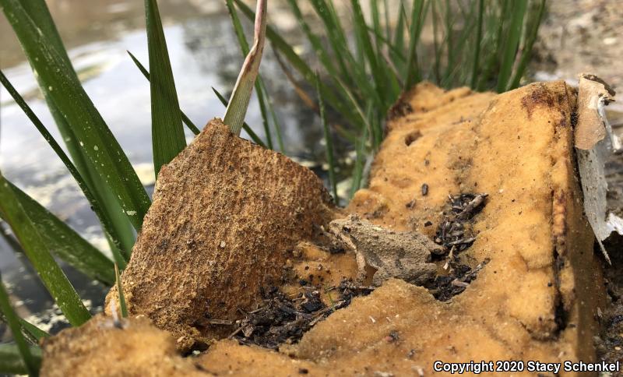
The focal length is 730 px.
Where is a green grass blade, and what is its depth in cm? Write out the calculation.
Location: (328, 143)
Endpoints: (317, 75), (337, 204)
Size in pixels = sqrt((337 - 317)^2 + (204 - 75)^2) = 131 px
True size ≈ 4.2 cm
Distance from the camera = focal length * true size / size in pixels = 730 * 4.2 / 131 = 23.4 cm
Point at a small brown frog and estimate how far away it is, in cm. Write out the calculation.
Location: (387, 251)
Endpoints: (329, 228), (436, 270)
Size in pixels = sqrt((436 - 329)^2 + (270 - 228)^2) = 115 px
True size ≈ 2.6 cm
Distance from the camera = focal length * true size / size in pixels = 730 * 2.6 / 115 = 16.5 cm
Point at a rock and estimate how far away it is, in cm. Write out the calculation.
Location: (219, 233)
Endpoints: (152, 318), (281, 155)
Size in pixels = sqrt((281 - 152)^2 + (318 - 155)^2) = 208 px
True size ≈ 4.7 cm
Distance from the camera = focal length * true size / size in pixels = 730 * 4.7 / 208 = 16.5 cm
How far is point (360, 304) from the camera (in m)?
0.150
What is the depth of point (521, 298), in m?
0.142
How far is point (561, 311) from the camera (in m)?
0.141
